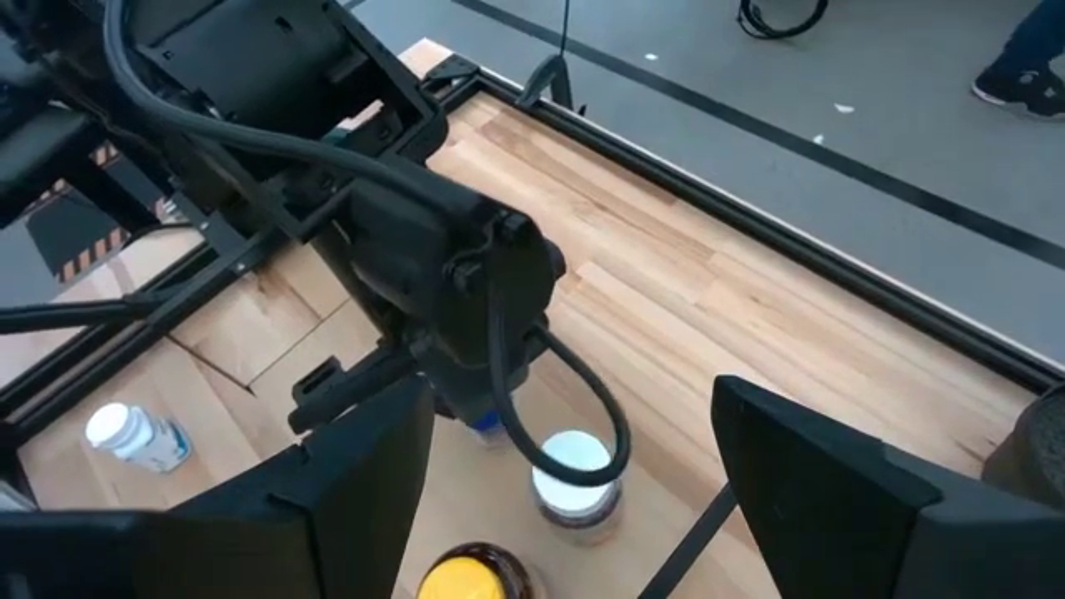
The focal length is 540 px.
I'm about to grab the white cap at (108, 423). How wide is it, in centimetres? 4.0 centimetres.
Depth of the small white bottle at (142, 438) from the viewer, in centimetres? 50.7 centimetres.
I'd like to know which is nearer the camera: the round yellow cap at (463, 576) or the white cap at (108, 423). The round yellow cap.
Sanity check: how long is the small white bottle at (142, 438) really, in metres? 0.091 metres.
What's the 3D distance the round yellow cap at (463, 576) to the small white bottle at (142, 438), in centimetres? 39.3 centimetres.
